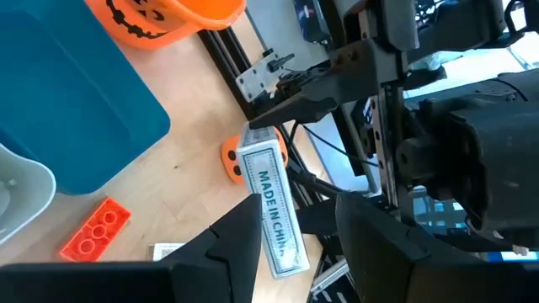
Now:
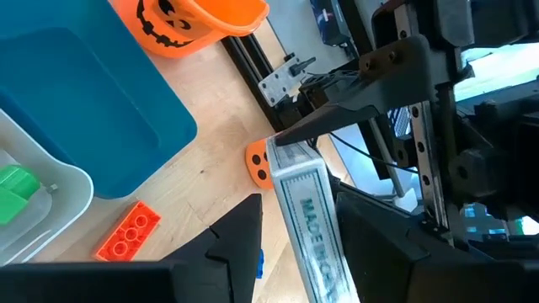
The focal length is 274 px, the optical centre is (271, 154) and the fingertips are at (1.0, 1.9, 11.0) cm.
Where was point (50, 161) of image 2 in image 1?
[8, 155]
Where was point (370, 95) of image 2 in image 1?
[330, 88]
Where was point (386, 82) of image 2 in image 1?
[343, 77]
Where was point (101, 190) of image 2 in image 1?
[65, 186]
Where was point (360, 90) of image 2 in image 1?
[321, 84]
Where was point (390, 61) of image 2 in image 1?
[349, 60]
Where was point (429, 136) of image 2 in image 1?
[384, 126]
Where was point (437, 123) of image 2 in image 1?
[390, 115]
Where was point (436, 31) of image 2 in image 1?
[385, 36]
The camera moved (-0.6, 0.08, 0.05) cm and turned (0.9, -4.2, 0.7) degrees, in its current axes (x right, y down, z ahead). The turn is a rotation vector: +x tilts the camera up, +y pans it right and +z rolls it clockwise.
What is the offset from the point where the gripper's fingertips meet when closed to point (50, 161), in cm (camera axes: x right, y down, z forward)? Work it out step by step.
Match in image 1: (8, 155)
Lens distortion: small
Without the rotation = (8, 155) rotated by (-0.9, 4.2, -0.7) degrees = (44, 162)
Parallax in x = 44 - 50 = -6 px, too small to triangulate
Depth by eye ≈ 21.3 cm
Right of the camera ≈ -17.4 cm
Down from the camera ≈ 0.5 cm
From the fingertips = (right, down, depth) - fingertips = (-17.4, 0.5, 21.3) - (1.0, 1.9, 11.0) = (-18.4, -1.4, 10.3) cm
Between the fingers? no
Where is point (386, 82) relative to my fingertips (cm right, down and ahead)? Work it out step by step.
Match in image 1: (343, 77)
Lens distortion: small, but the shift is too small to rely on once the turn is undone
Depth by eye ≈ 12.9 cm
Right of the camera = (x - centre x) × depth / focal length = (386 - 271) × 12.9 / 274 = 5.4 cm
Down from the camera = (y - centre y) × depth / focal length = (82 - 154) × 12.9 / 274 = -3.4 cm
From the fingertips = (right, down, depth) - fingertips = (5.4, -3.4, 12.9) - (1.0, 1.9, 11.0) = (4.4, -5.3, 1.9) cm
Between the fingers? no
